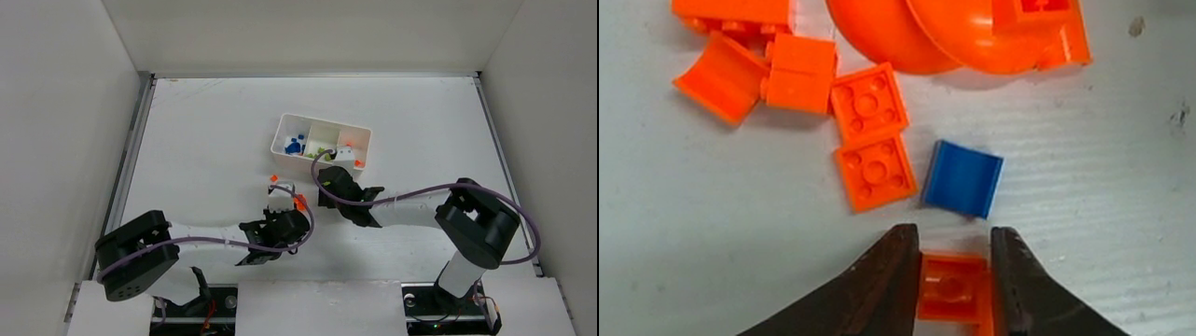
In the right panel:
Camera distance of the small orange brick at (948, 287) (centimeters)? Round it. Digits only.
15
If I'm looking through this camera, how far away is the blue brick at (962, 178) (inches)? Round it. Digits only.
6
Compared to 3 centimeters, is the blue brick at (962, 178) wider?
Nope
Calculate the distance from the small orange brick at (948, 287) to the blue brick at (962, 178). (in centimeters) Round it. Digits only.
3
